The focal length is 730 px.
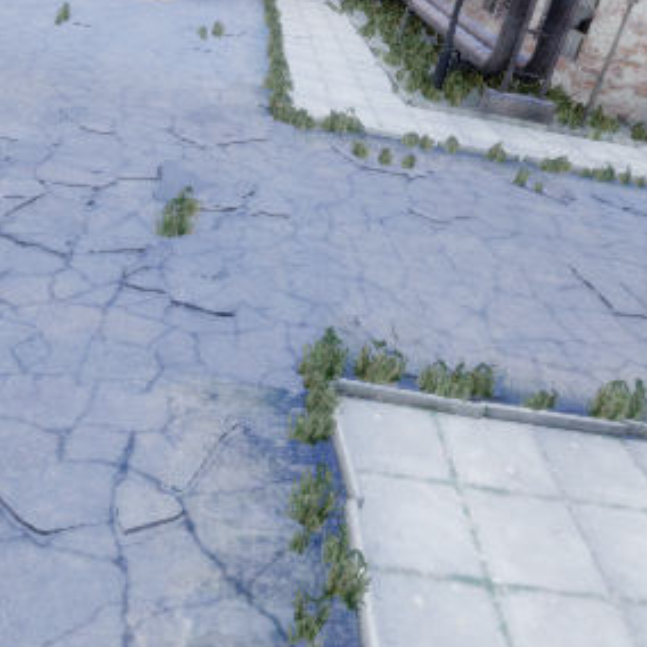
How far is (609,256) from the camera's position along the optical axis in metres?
12.2

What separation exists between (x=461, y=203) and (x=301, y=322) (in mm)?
5345

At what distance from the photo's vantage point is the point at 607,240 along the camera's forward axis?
12.8m

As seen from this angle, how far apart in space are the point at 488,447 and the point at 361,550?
2130 mm

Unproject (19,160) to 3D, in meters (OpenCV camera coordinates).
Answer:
(-4.49, -2.41, 10.17)

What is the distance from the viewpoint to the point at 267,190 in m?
11.4

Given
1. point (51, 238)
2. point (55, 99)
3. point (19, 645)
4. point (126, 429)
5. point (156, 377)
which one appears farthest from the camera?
point (55, 99)

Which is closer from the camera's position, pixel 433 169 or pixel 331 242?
pixel 331 242

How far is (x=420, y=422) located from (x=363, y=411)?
563 millimetres

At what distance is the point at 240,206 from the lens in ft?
34.2

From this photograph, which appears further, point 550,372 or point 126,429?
point 550,372

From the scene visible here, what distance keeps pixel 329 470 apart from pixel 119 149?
7305mm

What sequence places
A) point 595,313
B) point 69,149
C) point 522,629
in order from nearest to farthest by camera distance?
point 522,629 < point 595,313 < point 69,149

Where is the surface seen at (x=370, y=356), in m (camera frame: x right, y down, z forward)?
(0.47, 0.32, 8.06)

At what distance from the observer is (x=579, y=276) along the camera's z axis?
36.5ft

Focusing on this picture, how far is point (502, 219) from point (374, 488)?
7359mm

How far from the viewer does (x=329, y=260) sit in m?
9.77

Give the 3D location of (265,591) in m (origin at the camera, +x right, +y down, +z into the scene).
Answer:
(-0.43, 1.84, 5.27)

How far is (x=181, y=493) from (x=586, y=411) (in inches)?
180

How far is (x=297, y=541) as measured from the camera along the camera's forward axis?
558 centimetres

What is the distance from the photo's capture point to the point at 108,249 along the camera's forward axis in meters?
8.61

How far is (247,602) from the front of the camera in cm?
515

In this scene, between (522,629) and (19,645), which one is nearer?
(19,645)
